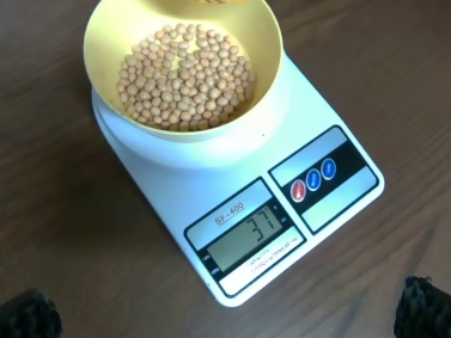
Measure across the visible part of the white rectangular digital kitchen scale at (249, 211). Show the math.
Physical size ≈ 15.1 cm
Edge pixels: (153, 208), (315, 90)
Apparent size = √((315 - 153)² + (208 - 90)²) = 200 px
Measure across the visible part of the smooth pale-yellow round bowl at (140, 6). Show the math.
Physical size ≈ 11.7 cm
Edge pixels: (84, 39), (274, 79)
Apparent size = √((274 - 84)² + (79 - 39)²) = 194 px
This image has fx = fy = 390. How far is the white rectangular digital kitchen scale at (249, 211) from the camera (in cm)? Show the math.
Depth = focal length × physical size / apparent size = 390 × 15.1 / 200 = 29.4 cm
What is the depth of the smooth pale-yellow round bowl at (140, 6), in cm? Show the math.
Depth = focal length × physical size / apparent size = 390 × 11.7 / 194 = 23.5 cm
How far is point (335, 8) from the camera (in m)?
0.35
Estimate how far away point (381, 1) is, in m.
0.36
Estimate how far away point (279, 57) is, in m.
0.24
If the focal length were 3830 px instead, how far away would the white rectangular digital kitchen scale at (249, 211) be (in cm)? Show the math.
Depth = focal length × physical size / apparent size = 3830 × 15.1 / 200 = 289.2 cm
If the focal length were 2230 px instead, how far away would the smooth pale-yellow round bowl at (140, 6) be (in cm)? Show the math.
Depth = focal length × physical size / apparent size = 2230 × 11.7 / 194 = 134.5 cm
